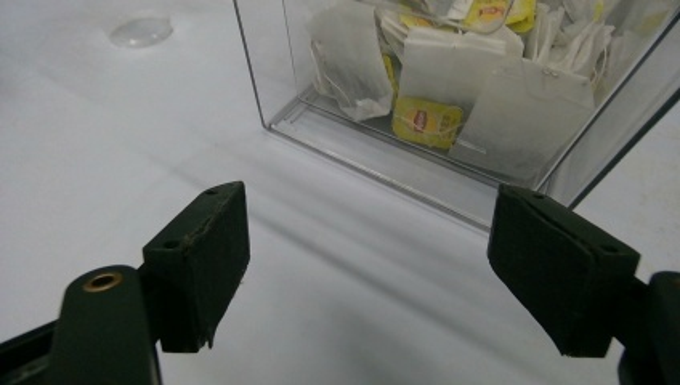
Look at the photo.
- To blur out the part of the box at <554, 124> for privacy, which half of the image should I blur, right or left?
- Right
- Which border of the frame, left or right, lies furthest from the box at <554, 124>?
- Left
